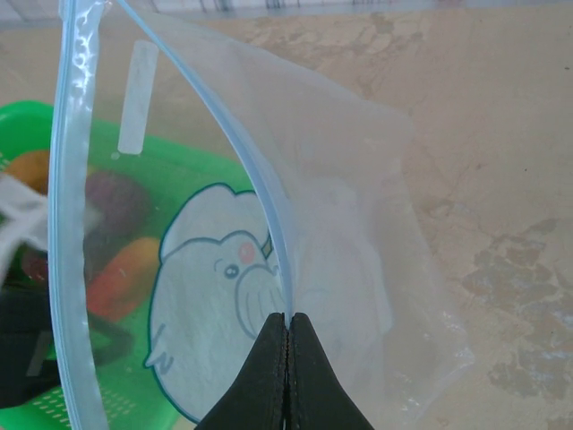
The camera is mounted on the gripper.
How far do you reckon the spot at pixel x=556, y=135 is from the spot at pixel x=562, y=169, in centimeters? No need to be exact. roughly 4 cm
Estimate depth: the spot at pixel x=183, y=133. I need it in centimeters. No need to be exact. roughly 47 cm
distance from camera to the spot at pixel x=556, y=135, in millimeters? roughly 386 mm
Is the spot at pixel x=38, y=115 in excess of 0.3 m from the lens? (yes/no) yes
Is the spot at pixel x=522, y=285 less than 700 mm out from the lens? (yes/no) yes
